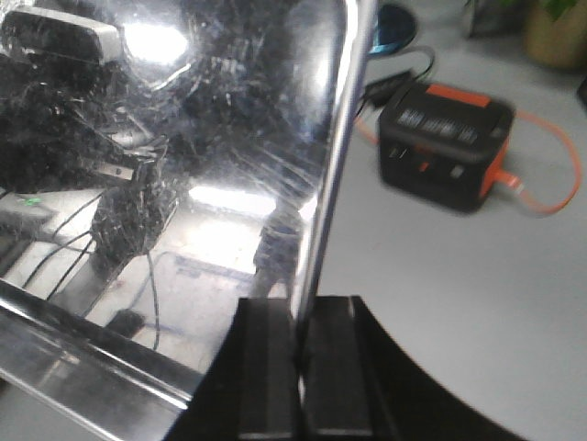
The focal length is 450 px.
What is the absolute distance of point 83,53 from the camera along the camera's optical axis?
0.174 m

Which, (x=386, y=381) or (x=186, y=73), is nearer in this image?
(x=386, y=381)

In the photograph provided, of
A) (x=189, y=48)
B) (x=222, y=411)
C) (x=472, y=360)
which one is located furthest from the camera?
(x=472, y=360)

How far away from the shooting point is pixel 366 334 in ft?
0.300

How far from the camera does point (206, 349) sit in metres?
0.159

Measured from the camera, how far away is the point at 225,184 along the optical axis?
150 mm

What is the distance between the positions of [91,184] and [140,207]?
32 millimetres

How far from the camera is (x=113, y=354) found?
0.176 metres

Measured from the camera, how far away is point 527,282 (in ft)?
3.589

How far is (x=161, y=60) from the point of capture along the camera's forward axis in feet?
0.505

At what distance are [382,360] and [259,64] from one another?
0.295 feet

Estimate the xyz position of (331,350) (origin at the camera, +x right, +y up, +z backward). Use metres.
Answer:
(0.008, -0.029, -0.090)

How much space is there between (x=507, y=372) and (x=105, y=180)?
3.480 ft

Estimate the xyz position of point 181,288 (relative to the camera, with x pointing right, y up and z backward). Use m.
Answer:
(-0.039, -0.029, -0.161)

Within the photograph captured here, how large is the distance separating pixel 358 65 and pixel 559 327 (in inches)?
44.67

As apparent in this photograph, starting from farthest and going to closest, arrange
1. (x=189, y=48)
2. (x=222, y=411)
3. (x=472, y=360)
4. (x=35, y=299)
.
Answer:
(x=472, y=360) → (x=35, y=299) → (x=189, y=48) → (x=222, y=411)

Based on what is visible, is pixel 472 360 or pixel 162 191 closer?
pixel 162 191

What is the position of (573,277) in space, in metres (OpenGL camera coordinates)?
(0.662, -0.169, -1.080)

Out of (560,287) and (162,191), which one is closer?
(162,191)

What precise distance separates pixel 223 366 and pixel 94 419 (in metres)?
0.104

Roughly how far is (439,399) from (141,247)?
12.7 centimetres

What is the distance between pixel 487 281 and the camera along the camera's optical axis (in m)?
1.116

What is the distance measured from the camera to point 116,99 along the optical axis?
0.171 m
